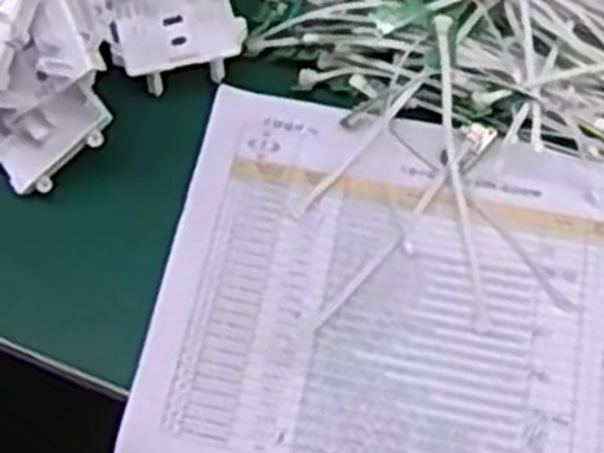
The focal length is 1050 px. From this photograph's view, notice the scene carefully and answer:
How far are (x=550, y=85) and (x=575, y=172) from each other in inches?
1.77

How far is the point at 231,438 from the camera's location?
0.465 meters

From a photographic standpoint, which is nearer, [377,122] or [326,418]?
[326,418]

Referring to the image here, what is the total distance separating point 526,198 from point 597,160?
39 mm

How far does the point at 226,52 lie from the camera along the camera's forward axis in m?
0.539

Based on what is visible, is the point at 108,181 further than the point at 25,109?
Yes

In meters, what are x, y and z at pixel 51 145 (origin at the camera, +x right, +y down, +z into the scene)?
(-0.124, -0.040, 0.511)

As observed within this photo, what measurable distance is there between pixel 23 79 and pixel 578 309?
0.283m

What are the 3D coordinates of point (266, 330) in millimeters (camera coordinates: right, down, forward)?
(-17, 48, 490)

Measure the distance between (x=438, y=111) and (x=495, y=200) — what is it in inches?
2.06

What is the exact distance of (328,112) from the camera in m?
0.543

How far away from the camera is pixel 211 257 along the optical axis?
50.7 centimetres

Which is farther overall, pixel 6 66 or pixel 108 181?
pixel 108 181

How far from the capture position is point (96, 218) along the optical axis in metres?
0.553

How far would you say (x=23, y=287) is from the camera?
1.779ft

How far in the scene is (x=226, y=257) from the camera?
19.97 inches

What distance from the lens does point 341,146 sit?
1.752 ft

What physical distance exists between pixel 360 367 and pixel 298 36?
177mm

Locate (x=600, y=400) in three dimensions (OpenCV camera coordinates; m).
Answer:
(0.131, 0.076, 0.481)

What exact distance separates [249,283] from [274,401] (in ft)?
0.195

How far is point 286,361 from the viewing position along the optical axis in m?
0.483
